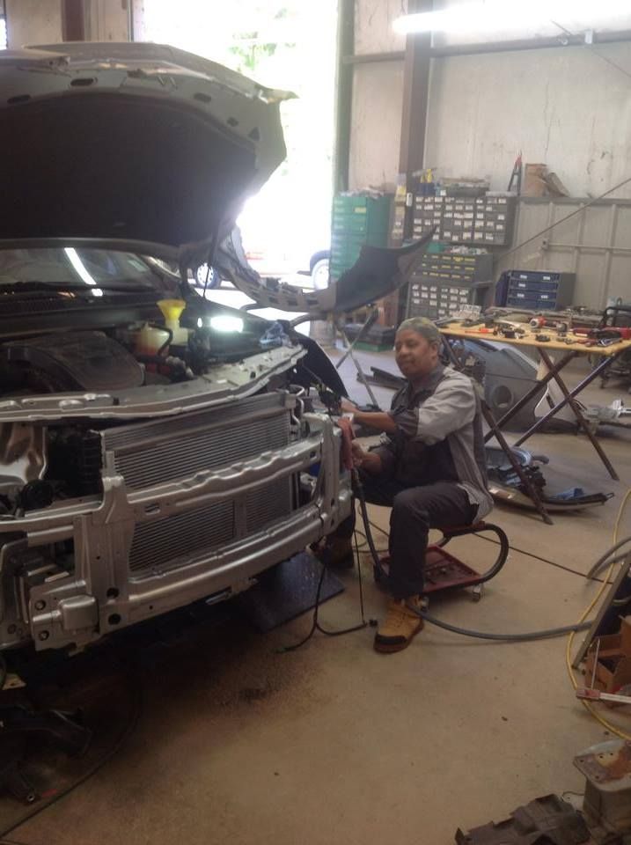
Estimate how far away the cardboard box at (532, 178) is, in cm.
753.9
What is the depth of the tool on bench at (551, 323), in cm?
458.2
